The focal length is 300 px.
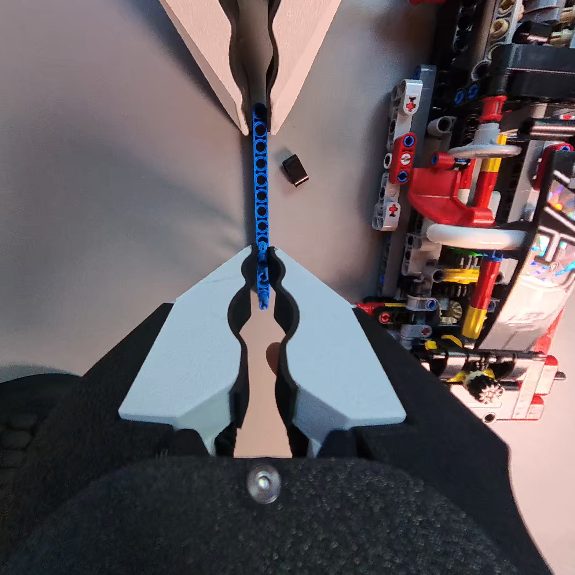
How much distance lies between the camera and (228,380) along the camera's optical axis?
7.1 cm

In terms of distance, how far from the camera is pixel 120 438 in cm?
5.8

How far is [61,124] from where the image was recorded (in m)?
0.137

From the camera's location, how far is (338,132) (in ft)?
0.513

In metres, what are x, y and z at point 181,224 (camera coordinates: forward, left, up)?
(0.161, 0.060, 0.035)

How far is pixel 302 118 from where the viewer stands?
152 mm

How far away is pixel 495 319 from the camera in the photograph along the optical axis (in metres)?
0.129

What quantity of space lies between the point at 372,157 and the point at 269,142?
0.186ft

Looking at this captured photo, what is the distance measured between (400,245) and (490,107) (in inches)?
2.82

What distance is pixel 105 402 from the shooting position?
0.210ft

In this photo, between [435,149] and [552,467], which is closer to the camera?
[435,149]

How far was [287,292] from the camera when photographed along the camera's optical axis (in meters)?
0.102

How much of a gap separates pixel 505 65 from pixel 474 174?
0.213ft

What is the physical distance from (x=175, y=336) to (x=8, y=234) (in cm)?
14.5

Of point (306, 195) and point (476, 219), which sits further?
point (306, 195)

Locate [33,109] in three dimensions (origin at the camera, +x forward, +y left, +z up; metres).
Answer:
(0.133, 0.125, 0.088)

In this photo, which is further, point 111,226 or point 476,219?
point 111,226
